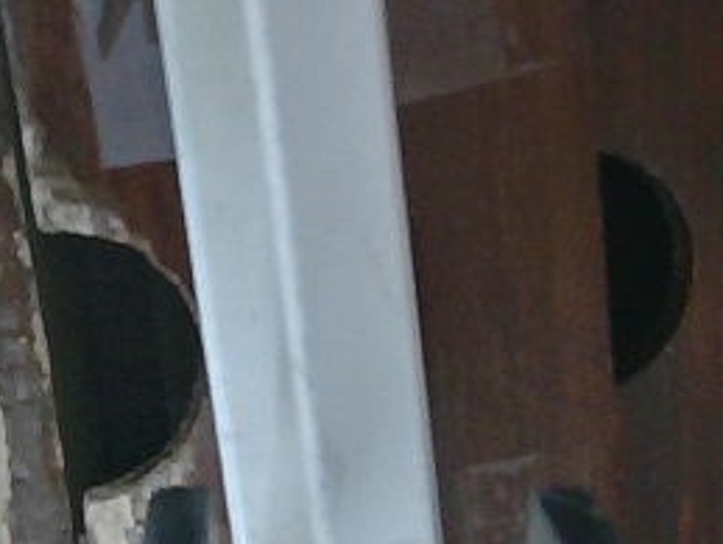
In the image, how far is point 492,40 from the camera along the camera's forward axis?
0.185m

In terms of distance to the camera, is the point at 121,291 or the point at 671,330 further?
the point at 671,330

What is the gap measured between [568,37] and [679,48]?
0.069ft

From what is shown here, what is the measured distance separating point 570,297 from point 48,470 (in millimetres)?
81

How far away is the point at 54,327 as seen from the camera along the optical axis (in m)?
0.187

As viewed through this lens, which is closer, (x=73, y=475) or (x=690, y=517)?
(x=73, y=475)

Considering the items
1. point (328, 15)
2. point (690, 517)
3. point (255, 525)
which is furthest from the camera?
point (690, 517)

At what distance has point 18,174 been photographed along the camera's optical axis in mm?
180

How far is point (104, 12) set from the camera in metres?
0.175

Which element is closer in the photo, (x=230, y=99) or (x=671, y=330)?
(x=230, y=99)

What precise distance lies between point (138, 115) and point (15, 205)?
0.022 metres

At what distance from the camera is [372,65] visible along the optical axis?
155 millimetres

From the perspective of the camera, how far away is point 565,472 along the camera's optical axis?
201 mm

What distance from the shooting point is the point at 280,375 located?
0.165m

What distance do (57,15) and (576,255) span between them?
0.269 feet

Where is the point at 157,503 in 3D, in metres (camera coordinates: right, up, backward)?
(-0.023, -0.026, -0.145)

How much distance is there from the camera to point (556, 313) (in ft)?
0.639

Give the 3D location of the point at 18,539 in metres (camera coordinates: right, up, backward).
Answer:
(-0.052, -0.040, -0.195)

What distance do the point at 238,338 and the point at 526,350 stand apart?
49mm

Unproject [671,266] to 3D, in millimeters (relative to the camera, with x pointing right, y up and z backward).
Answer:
(48, 1, -206)

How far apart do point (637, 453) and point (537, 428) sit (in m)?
0.024

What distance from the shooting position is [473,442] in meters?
0.196

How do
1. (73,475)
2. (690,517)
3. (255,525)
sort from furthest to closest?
(690,517)
(73,475)
(255,525)
